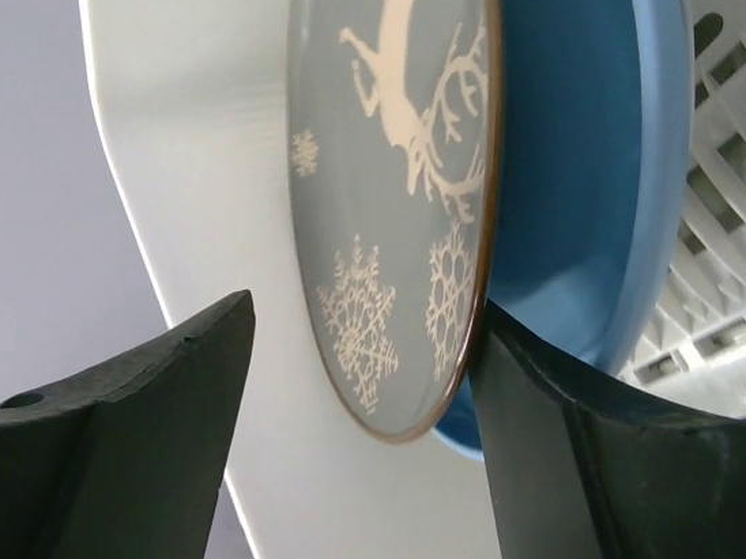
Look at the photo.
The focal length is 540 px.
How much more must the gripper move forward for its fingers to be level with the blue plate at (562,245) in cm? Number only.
1.0

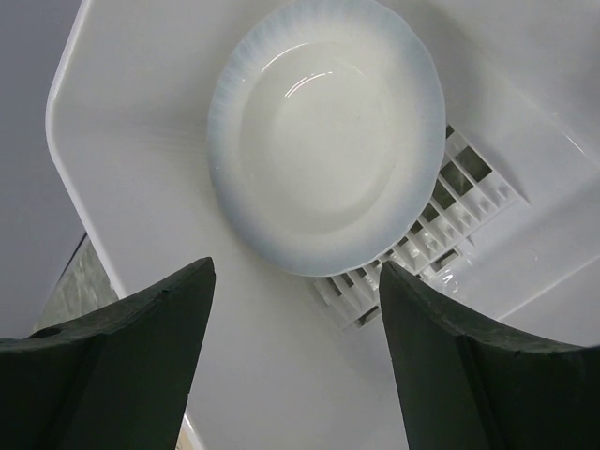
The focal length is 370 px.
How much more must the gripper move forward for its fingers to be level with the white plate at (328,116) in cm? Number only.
18.8

